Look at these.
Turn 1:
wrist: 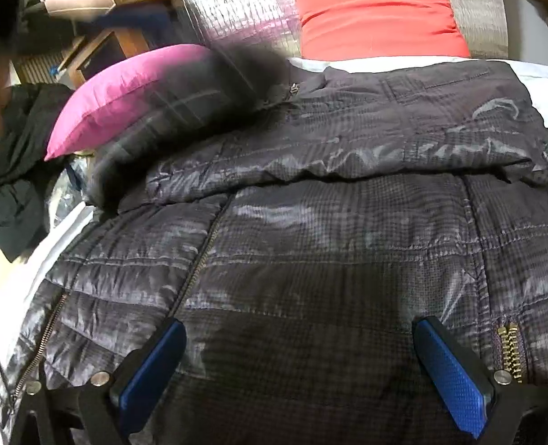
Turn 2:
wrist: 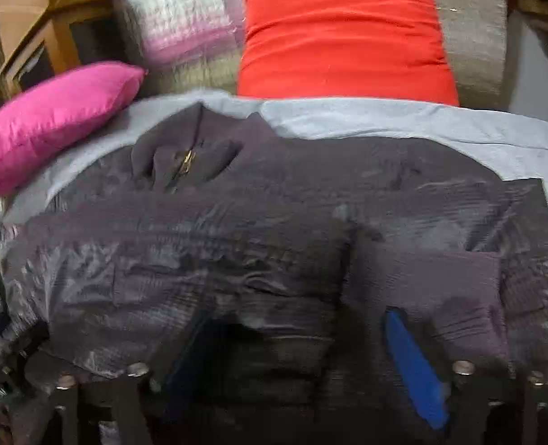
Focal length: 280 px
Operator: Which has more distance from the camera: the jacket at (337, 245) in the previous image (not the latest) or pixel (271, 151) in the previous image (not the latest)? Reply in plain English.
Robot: Comparing pixel (271, 151) in the previous image (not the latest) with the jacket at (337, 245) in the previous image (not the latest), the object at greater depth is pixel (271, 151) in the previous image (not the latest).
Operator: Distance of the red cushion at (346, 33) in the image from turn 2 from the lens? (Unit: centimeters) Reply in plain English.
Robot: Relative to the camera, the red cushion at (346, 33) in the image from turn 2 sits at a depth of 40.2 centimeters.
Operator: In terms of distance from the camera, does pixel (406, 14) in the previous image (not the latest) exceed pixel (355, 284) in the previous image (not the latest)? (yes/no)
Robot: Yes.
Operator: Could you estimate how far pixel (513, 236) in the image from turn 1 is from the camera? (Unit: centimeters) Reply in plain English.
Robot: The camera sees pixel (513, 236) in the image from turn 1 at a depth of 11.5 centimeters.
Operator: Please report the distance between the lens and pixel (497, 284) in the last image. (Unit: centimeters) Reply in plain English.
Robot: The z-distance from the camera to pixel (497, 284) in the last image is 8.9 centimeters.
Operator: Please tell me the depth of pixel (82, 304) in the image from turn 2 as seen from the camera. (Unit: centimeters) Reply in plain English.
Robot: Pixel (82, 304) in the image from turn 2 lies at roughly 11.3 centimeters from the camera.
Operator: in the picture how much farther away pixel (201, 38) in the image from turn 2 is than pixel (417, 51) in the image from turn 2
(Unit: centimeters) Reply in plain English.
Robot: With pixel (417, 51) in the image from turn 2 set to zero depth, pixel (201, 38) in the image from turn 2 sits at 21.8 centimeters.
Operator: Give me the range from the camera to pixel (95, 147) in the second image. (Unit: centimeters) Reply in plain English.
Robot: The camera is separated from pixel (95, 147) in the second image by 32.6 centimeters.
